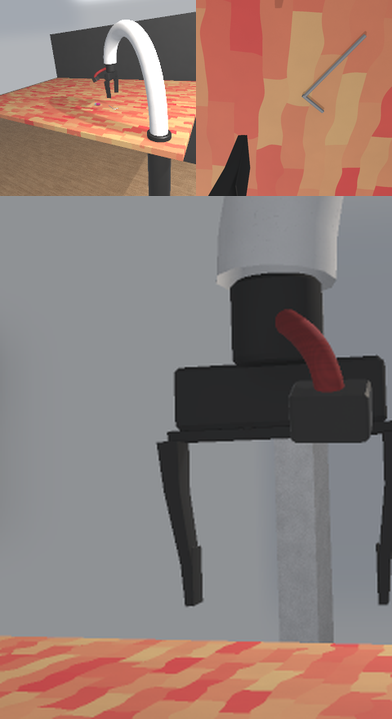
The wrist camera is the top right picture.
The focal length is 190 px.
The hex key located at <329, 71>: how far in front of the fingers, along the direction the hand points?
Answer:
About 0.078 m, forward only.
